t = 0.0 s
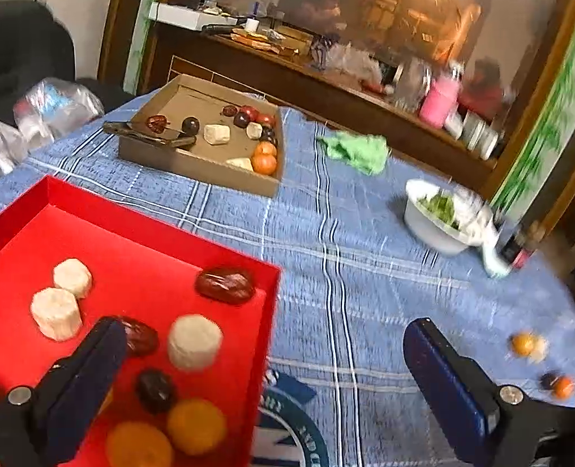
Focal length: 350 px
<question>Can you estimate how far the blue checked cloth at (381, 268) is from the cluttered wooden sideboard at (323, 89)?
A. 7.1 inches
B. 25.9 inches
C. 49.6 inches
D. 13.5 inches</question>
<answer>B</answer>
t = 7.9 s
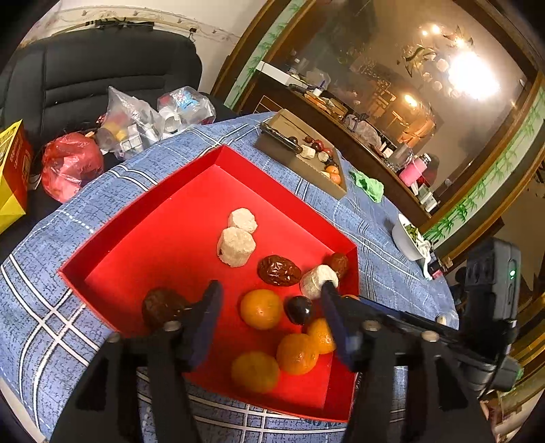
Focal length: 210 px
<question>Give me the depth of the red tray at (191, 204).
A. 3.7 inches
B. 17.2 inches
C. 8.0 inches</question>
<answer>C</answer>
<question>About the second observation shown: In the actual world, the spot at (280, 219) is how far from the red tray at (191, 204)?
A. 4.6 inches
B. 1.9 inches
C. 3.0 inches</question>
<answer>A</answer>
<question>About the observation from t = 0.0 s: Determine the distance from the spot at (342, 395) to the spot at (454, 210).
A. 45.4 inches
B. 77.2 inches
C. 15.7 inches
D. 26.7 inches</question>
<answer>C</answer>
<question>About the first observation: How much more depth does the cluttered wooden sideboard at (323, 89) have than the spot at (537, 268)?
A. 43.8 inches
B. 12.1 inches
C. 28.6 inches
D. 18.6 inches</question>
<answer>B</answer>
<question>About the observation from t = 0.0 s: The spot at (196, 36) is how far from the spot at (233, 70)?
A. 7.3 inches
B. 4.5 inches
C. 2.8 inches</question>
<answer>A</answer>
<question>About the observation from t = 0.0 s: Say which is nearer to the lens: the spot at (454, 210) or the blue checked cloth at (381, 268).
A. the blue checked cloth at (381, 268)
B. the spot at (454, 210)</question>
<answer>A</answer>
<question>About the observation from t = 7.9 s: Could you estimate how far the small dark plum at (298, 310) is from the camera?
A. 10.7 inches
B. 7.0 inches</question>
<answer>B</answer>
